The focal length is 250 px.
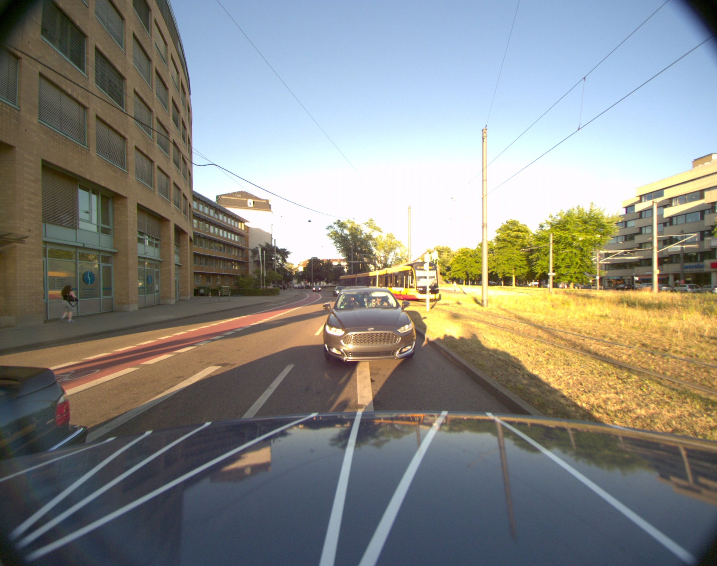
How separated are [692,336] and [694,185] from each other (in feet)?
232

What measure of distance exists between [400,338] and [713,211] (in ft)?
236

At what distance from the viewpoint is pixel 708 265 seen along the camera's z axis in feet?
142

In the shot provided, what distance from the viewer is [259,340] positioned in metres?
7.88

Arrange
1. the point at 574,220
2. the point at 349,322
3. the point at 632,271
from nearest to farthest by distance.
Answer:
the point at 349,322
the point at 574,220
the point at 632,271

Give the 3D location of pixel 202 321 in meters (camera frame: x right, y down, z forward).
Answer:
(-8.17, 1.87, 13.05)

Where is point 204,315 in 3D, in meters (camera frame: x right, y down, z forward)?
(-9.45, 1.78, 15.30)

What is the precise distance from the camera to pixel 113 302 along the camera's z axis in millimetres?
14729

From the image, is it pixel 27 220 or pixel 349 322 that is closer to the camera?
pixel 349 322

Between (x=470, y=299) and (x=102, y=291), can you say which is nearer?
(x=102, y=291)

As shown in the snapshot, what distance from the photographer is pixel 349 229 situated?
2846 inches

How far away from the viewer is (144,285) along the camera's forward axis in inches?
699

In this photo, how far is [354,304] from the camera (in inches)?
299

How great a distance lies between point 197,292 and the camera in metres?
35.3

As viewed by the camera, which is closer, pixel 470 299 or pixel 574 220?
pixel 470 299

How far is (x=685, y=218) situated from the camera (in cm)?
5282

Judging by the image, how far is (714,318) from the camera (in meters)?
10.3

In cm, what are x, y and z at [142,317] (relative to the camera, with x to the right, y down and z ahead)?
(-1151, 169, 1336)

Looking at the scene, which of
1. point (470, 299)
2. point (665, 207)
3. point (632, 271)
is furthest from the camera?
point (632, 271)

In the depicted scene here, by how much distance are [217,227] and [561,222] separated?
212ft

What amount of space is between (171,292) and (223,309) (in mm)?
5573

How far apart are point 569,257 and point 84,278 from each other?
208 ft

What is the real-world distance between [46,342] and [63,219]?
23.6 feet
